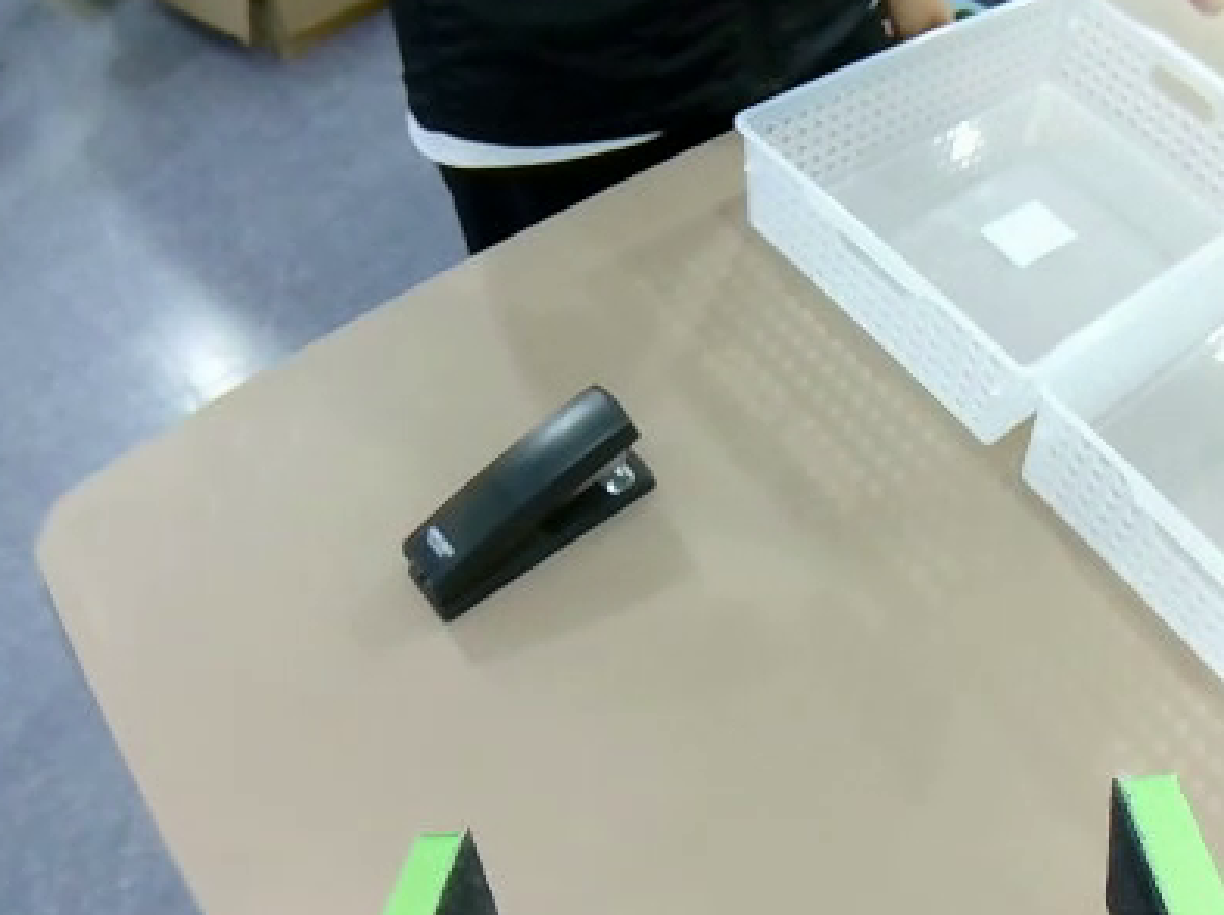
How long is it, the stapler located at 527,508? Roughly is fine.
Roughly 0.12 meters at its longest.
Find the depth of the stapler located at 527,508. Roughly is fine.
0.48 meters, roughly.
